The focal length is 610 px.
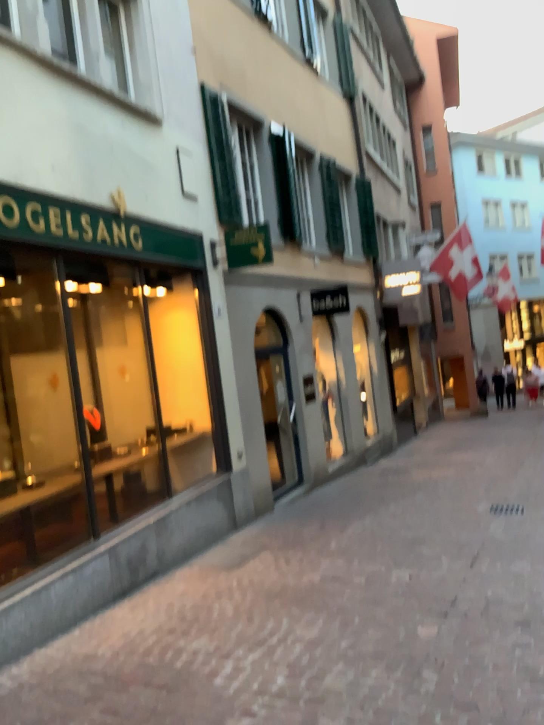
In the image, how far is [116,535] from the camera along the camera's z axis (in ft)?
15.6

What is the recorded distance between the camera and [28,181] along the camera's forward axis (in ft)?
13.8

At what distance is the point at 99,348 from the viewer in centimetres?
496

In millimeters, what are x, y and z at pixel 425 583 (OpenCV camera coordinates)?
(1102, 1635, 4328)

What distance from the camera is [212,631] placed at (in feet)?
12.6

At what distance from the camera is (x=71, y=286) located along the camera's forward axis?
4.70 meters

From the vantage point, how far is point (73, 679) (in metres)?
3.35

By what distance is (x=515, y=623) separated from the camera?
356cm

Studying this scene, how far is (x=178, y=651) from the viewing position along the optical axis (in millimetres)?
3588

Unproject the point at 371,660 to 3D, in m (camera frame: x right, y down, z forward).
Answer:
(0.54, 1.63, 3.23)

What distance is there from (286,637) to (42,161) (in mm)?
3562

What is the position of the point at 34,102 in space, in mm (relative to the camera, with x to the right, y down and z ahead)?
(-1665, -1778, 4262)

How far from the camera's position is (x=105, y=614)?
4340 millimetres

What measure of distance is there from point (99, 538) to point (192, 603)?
93cm
